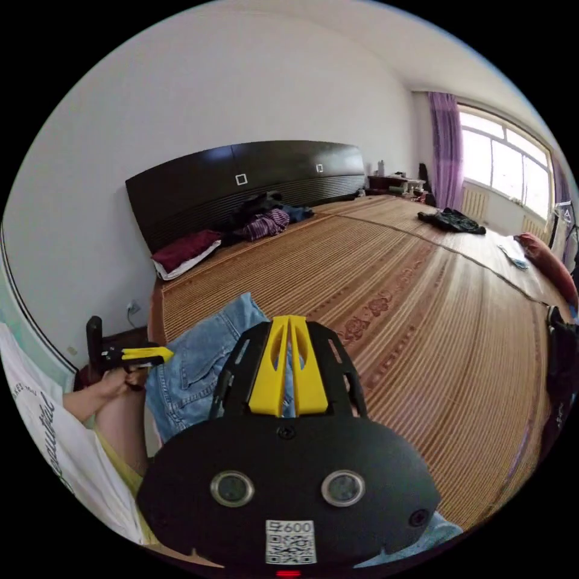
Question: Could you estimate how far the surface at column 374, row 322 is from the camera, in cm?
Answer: approx. 32.6 centimeters

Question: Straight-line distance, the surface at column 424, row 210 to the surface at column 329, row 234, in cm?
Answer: approx. 92.4 centimeters

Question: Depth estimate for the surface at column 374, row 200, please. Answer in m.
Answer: approx. 1.190 meters

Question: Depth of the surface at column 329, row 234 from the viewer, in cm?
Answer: approx. 69.5 centimeters

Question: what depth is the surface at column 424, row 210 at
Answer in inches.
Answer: approx. 35.5 inches

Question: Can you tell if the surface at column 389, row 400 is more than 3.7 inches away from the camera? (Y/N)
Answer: Y

